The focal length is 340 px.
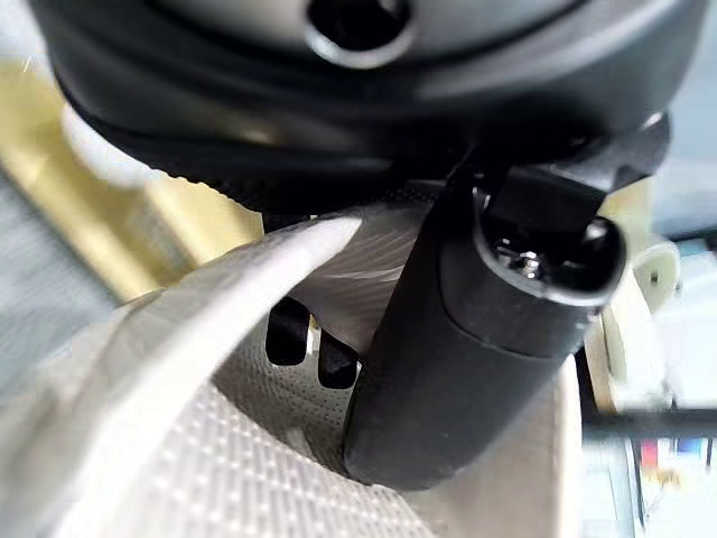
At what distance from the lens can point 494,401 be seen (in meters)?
0.067

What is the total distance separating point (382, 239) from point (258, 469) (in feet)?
0.172

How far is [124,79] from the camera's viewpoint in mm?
47

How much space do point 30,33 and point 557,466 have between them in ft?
1.357

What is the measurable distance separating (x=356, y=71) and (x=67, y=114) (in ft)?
1.135

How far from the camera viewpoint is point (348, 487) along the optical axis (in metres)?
0.085

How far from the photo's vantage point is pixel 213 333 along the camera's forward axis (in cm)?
5.3

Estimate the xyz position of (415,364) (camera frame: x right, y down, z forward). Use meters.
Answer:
(0.008, 0.017, 0.068)

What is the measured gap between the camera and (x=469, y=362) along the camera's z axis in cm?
6.2

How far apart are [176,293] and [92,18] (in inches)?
1.64

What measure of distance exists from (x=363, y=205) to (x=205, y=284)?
34 mm

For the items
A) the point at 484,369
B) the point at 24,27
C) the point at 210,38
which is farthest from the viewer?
the point at 24,27

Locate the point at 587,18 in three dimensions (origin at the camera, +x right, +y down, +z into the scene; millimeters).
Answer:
(24, -30, 38)

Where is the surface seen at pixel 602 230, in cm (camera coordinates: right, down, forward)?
(3.7, -0.8, 5.6)

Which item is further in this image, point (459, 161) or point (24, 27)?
point (24, 27)

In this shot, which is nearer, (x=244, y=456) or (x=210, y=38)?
(x=210, y=38)

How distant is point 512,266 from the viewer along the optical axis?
55 millimetres

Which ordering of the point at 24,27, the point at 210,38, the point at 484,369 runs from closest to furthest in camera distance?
1. the point at 210,38
2. the point at 484,369
3. the point at 24,27

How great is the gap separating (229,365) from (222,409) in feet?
0.136

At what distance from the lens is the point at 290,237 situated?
6.4 cm

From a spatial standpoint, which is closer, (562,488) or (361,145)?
(361,145)

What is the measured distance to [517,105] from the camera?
1.83 inches

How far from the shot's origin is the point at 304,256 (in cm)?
6.3
